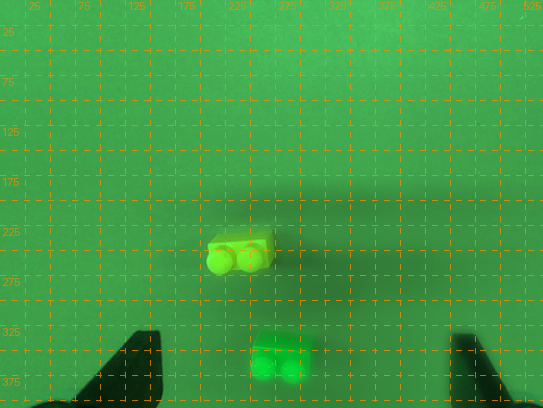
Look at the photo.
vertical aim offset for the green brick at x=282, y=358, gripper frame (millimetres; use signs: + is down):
181
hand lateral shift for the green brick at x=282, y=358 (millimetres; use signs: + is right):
-51
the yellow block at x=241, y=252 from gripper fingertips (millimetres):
344
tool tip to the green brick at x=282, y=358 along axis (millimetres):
343
